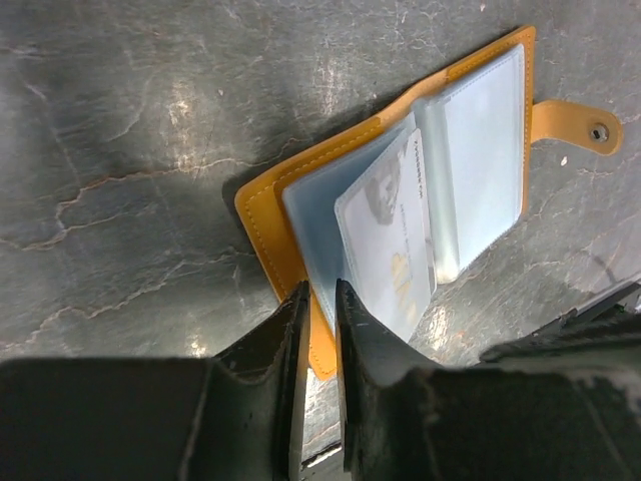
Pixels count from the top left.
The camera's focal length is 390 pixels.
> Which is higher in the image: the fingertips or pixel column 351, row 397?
The fingertips are higher in the image.
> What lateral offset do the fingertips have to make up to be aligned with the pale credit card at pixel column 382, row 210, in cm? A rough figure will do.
About 2 cm to the right.
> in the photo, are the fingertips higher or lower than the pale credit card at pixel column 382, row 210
In the photo, the fingertips appear lower than the pale credit card at pixel column 382, row 210.
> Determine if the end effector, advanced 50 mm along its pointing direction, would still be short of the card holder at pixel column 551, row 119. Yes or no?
Yes.
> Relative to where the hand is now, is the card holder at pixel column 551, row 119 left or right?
It's right for the card holder at pixel column 551, row 119.
